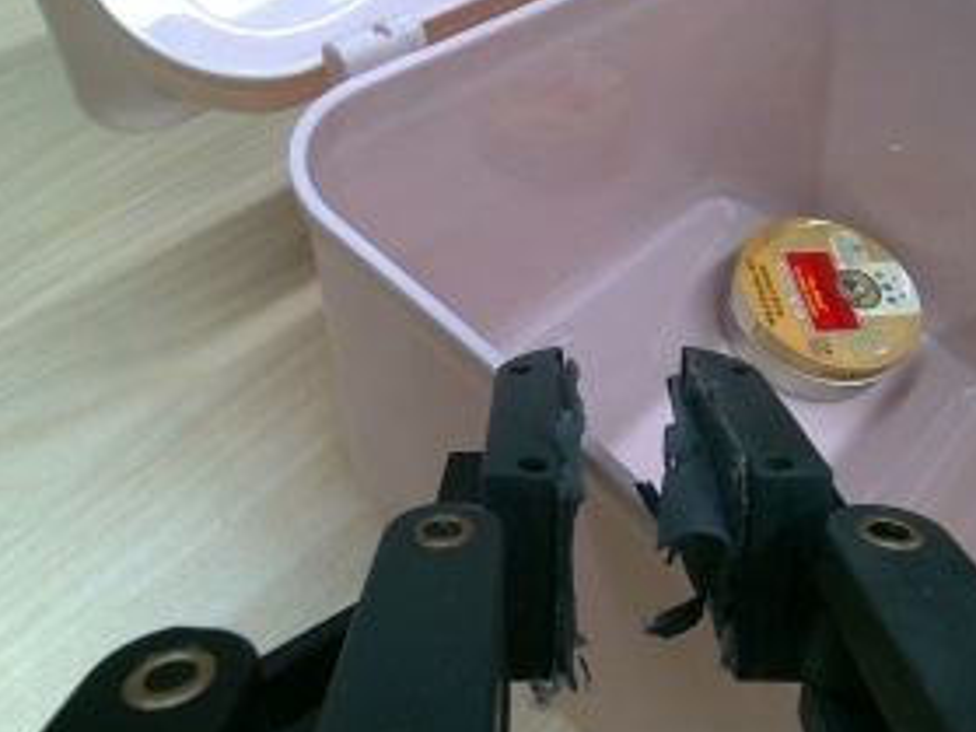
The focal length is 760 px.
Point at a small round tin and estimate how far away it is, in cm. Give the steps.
Location: (823, 299)
Endpoints: (746, 248), (890, 366)
Size in the image = √((890 − 746)² + (366 − 248)²) = 186 px
True size ≈ 6.5 cm
Distance from the camera = focal length × true size / size in the image = 760 × 6.5 / 186 = 26.6 cm
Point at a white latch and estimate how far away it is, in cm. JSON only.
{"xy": [393, 36], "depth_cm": 15.3}
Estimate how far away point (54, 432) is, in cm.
22.8
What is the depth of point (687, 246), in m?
0.308
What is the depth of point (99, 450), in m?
0.228
